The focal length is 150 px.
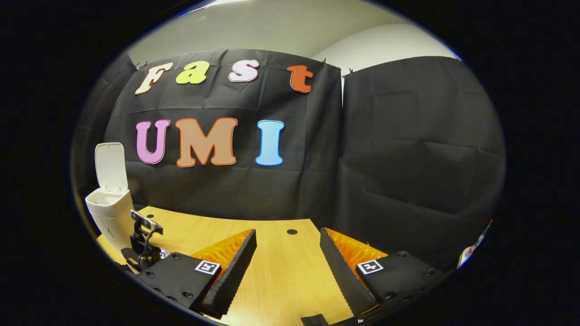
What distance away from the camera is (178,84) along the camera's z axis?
60.7cm

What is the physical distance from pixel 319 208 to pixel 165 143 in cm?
110.4

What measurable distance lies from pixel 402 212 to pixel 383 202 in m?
0.130

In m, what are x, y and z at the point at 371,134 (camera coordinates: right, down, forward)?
(0.484, -0.272, 0.713)

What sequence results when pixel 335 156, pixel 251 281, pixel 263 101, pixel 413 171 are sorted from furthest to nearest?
pixel 335 156, pixel 263 101, pixel 413 171, pixel 251 281

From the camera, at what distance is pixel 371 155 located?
0.726 metres

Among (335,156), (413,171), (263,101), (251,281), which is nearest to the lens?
(251,281)

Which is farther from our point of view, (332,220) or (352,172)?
(332,220)

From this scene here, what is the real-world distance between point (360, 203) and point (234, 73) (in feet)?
3.957

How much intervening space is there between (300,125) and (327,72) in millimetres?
555

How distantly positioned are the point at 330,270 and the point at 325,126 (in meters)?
0.883

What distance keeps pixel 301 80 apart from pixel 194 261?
1.085 m

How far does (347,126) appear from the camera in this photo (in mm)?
872

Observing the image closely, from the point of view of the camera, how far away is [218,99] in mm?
706

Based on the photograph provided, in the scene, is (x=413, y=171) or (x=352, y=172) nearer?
(x=413, y=171)

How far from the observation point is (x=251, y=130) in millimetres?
790

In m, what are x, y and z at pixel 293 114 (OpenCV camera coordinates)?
(0.051, -0.430, 0.835)

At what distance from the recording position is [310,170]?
920 mm

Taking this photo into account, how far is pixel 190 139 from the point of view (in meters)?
0.703

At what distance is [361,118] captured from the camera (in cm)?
76.2

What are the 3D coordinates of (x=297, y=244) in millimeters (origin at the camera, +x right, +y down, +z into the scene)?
(52, 317, 566)

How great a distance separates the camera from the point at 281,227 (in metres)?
0.729

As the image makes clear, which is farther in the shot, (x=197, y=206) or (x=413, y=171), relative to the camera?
(x=197, y=206)
